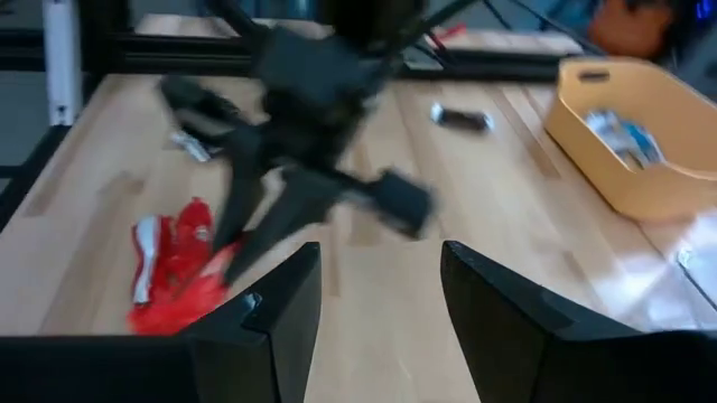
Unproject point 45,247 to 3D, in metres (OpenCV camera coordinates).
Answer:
(-0.249, 0.039, 0.288)

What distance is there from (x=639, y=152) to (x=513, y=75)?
0.200 metres

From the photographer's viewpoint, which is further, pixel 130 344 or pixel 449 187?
pixel 449 187

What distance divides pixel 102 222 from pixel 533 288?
34.8 centimetres

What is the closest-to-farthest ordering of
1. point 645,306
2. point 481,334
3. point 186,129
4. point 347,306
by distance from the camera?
1. point 481,334
2. point 186,129
3. point 347,306
4. point 645,306

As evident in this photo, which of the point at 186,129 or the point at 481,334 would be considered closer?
the point at 481,334

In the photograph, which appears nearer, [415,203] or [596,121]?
[415,203]

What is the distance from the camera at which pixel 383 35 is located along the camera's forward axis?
211mm

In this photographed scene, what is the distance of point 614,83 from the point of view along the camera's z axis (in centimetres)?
46.2

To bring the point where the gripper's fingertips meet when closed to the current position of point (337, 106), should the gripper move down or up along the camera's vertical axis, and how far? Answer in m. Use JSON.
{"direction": "up", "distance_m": 0.064}

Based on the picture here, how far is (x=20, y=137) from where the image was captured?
37.0 cm

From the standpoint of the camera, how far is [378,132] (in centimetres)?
43.5

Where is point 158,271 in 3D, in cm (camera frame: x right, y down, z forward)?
(-14.4, 5.2, 26.2)

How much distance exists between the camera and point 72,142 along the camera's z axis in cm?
37.1

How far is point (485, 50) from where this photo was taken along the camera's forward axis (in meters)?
0.570

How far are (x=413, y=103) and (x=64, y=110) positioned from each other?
0.403 metres

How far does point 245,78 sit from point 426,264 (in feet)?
1.129

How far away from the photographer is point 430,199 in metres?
0.206

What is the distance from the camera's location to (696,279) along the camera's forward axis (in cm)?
33.2

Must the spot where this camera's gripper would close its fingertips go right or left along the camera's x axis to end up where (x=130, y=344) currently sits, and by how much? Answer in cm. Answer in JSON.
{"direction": "left", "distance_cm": 3.2}

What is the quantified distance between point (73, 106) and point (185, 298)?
1.107 ft

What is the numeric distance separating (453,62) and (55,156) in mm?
499

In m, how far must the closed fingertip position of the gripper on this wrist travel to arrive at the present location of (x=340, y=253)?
0.208

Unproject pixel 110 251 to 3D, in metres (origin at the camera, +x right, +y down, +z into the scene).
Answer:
(-0.200, 0.042, 0.292)

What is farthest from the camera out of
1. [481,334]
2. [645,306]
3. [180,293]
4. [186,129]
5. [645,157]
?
[645,157]

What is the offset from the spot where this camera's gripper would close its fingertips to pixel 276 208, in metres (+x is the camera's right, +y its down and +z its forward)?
(-0.057, -0.013, 0.100)

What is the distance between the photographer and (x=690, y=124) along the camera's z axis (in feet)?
1.358
